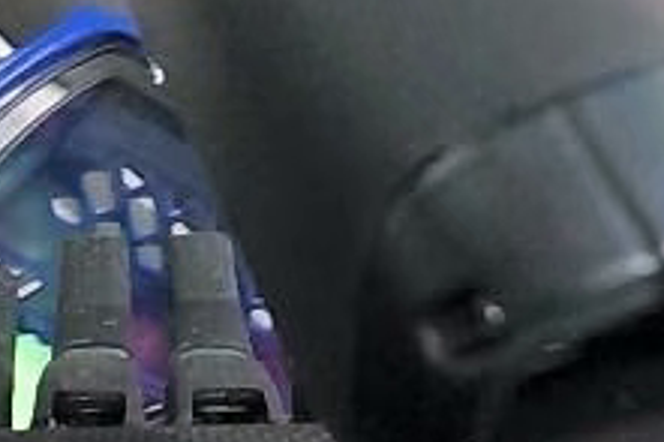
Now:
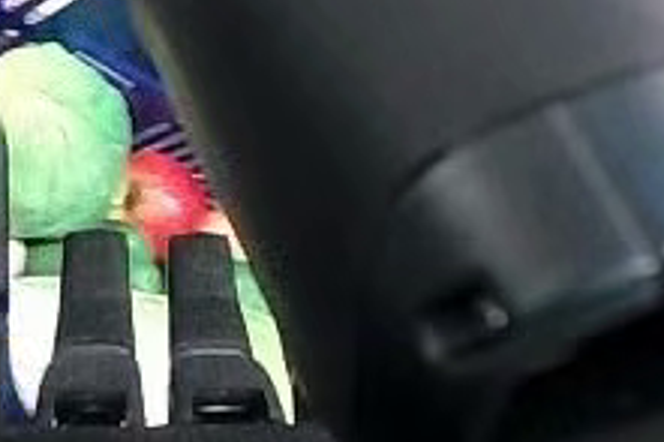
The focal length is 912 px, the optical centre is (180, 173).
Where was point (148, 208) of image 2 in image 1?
out of view
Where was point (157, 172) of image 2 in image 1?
out of view
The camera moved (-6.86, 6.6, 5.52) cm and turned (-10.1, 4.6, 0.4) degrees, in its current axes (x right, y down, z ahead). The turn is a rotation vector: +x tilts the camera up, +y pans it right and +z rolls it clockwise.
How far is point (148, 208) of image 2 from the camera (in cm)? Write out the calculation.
Same point in image 1: out of view, so can't triangulate
Depth ≈ 51.8 cm
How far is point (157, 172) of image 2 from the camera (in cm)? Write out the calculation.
Same point in image 1: out of view, so can't triangulate
Depth ≈ 52.4 cm
